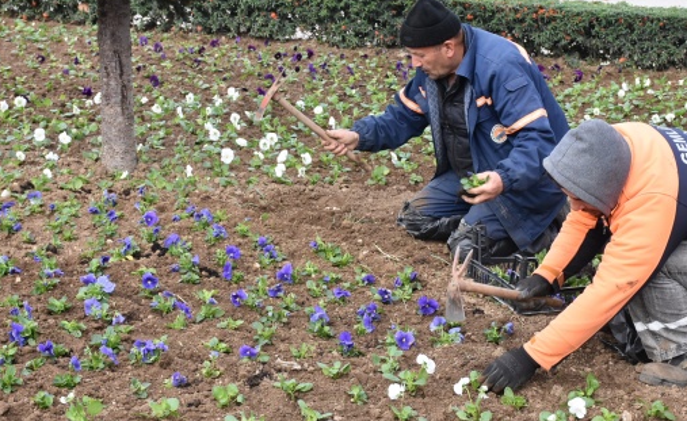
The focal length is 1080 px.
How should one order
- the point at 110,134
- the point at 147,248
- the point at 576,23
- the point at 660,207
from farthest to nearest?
the point at 576,23
the point at 110,134
the point at 147,248
the point at 660,207

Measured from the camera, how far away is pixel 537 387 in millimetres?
3807

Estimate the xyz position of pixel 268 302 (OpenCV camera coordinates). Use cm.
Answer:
(-31, 38, 450)

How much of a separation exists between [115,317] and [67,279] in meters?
0.49

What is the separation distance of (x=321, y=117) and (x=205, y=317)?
2922 millimetres

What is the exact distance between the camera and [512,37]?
8.53 meters

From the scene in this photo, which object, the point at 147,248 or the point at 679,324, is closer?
the point at 679,324

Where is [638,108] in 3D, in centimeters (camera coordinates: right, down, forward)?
(205, -70, 744)

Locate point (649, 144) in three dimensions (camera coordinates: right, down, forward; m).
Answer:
(1.04, -0.23, 3.65)

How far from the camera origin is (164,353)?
397cm

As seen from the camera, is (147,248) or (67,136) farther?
(67,136)

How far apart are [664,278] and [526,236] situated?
1.19m

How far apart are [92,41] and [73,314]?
183 inches

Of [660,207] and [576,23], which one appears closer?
[660,207]

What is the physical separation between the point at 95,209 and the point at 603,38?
4642mm

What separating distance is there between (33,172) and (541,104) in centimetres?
278

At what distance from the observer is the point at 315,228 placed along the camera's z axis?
17.6 feet

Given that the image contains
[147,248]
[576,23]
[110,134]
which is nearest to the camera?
[147,248]

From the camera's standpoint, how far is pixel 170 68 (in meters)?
7.76

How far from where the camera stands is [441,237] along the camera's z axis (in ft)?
17.6

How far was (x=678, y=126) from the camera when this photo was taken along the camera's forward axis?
7.11 m

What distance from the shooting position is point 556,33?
8.35 m

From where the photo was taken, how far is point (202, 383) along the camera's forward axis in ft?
12.5
